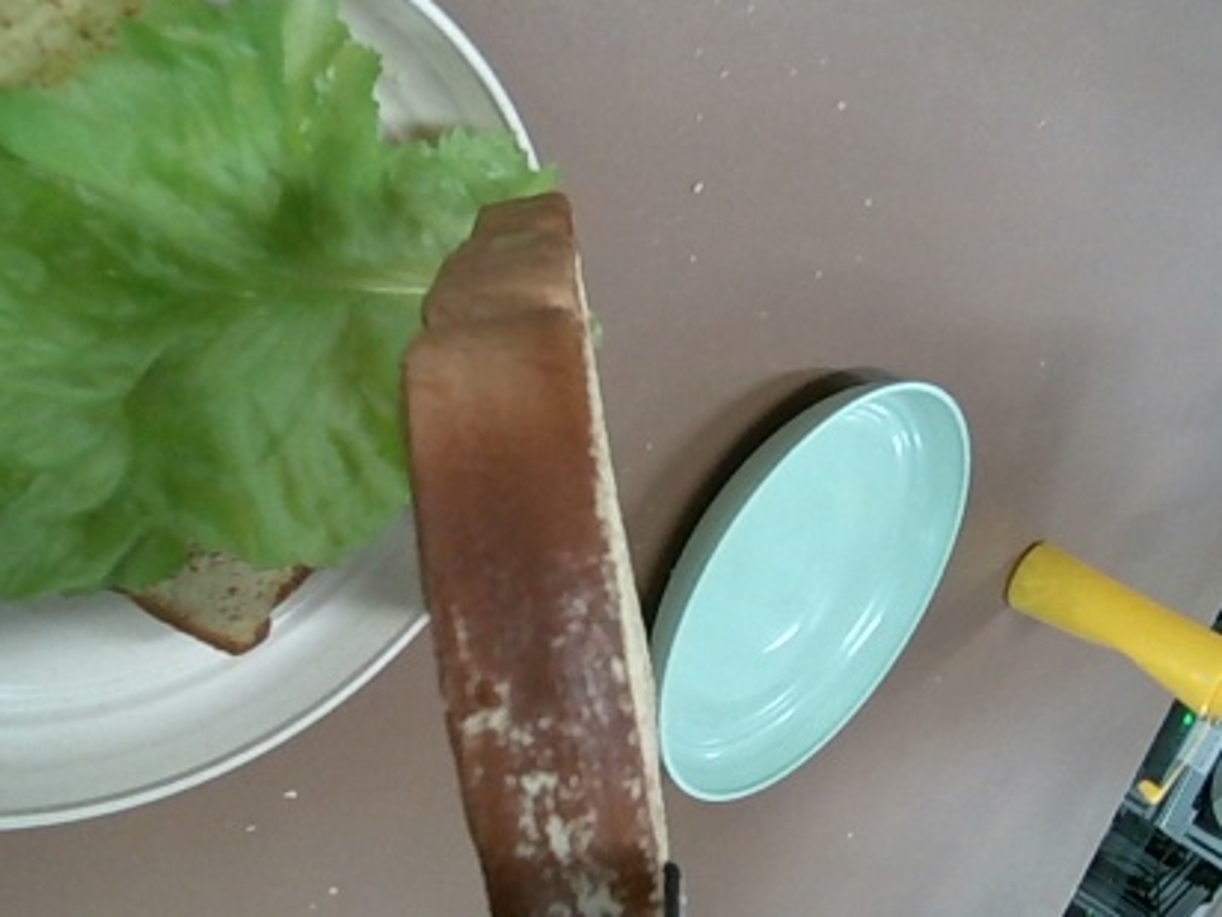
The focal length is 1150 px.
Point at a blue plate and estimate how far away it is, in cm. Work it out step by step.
Pixel: (808, 577)
Edge pixels: (676, 785), (928, 383)
Size in pixels = √((928 − 676)² + (785 − 383)²) = 474 px
Physical size ≈ 20.1 cm
Distance = focal length × physical size / size in pixels = 1150 × 20.1 / 474 = 48.8 cm
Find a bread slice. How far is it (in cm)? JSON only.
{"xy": [544, 660], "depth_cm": 10.8}
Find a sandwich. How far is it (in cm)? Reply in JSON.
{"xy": [81, 244], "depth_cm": 19.8}
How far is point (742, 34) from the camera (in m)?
0.35
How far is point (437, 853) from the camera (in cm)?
41.8
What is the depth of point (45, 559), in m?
0.22
